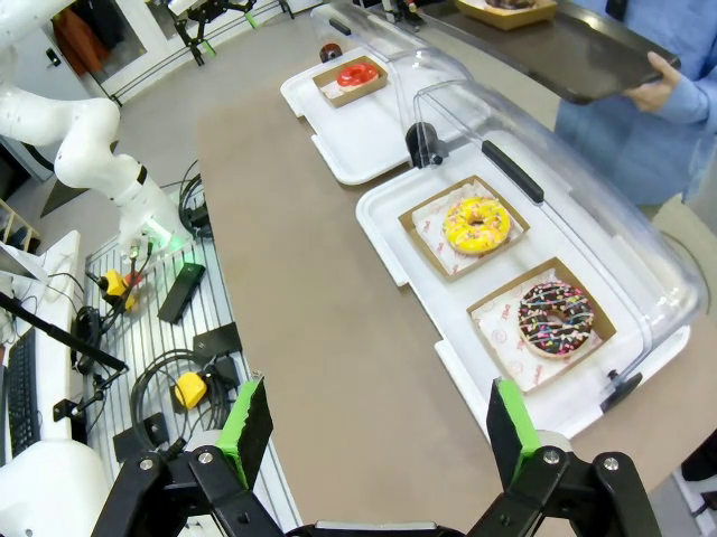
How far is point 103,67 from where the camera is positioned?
3.239 m

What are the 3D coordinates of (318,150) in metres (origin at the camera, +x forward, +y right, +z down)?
(0.768, -0.080, -0.251)

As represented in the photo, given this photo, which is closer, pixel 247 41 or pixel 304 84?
pixel 304 84

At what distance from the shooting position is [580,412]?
39.3 centimetres

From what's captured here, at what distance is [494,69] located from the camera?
6.910 ft

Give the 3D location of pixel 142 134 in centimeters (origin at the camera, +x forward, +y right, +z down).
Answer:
(293.3, -182.3, -120.7)

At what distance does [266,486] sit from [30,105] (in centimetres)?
85.4

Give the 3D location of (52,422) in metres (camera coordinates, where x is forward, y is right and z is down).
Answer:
(0.699, -0.707, 0.332)

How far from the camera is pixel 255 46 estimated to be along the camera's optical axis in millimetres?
3245

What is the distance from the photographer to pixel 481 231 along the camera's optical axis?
20.87 inches

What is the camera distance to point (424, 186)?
62.6cm

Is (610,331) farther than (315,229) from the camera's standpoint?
No

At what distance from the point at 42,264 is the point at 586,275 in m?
1.407

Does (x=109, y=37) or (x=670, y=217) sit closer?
(x=670, y=217)

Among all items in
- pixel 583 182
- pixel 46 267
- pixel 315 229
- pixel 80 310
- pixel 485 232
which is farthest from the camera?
pixel 46 267

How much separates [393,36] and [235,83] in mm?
2783

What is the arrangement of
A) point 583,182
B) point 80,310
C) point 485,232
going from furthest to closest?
point 80,310 → point 485,232 → point 583,182

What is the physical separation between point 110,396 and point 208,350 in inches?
11.80

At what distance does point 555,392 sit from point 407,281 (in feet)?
0.779

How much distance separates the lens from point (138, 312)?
2.906 feet

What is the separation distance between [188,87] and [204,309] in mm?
3172

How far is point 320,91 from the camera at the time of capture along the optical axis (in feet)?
2.851

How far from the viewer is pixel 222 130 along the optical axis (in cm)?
92.2
